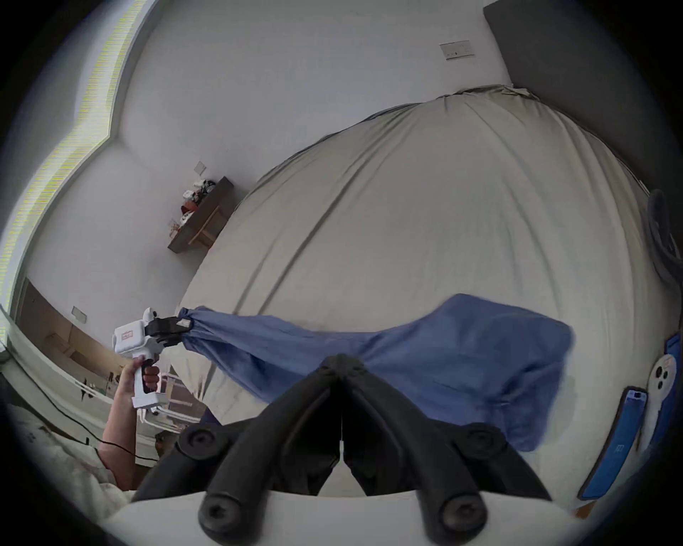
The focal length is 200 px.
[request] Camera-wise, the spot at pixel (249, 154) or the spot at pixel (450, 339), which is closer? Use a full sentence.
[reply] Of the spot at pixel (249, 154) and the spot at pixel (450, 339), the one in front from the camera's view is the spot at pixel (450, 339).
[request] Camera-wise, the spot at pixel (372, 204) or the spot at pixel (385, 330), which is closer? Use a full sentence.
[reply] Of the spot at pixel (372, 204) and the spot at pixel (385, 330), the one in front from the camera's view is the spot at pixel (385, 330).
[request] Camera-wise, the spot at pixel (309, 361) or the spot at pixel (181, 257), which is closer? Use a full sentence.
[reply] Of the spot at pixel (309, 361) and the spot at pixel (181, 257), the one in front from the camera's view is the spot at pixel (309, 361).
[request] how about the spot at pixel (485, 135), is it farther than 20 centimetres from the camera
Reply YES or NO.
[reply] YES.
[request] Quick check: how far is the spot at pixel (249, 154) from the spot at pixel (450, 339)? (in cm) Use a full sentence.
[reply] The Euclidean distance from the spot at pixel (249, 154) to the spot at pixel (450, 339) measures 174.3 centimetres.
